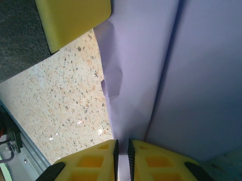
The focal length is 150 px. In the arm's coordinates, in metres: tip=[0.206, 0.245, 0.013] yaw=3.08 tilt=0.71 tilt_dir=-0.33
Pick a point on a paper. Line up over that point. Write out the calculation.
Paper: pixel (159, 68)
Where the gripper would land: (124, 146)
Gap right in the picture ≈ 0.020 m
Gap up in the picture ≈ 0.050 m
Picture right, in the arm's axes = (cos(yaw), sin(yaw)) = (cos(3.08), sin(3.08)) = (-0.998, 0.062)
Picture up, in the arm's axes = (-sin(yaw), cos(yaw)) = (-0.062, -0.998)
Move = gap right × picture right + gap up × picture up = 0.020 × (-0.998, 0.062) + 0.050 × (-0.062, -0.998) = (-0.023, -0.049) m
Goal = tip + move = (0.206, 0.245) + (-0.023, -0.049) = (0.183, 0.196) m
Length of the move = √((-0.023)² + (-0.049)²) = 0.054 m
Lined up before the move (within 0.02 m)? 0.054 ≥ 0.02, so no
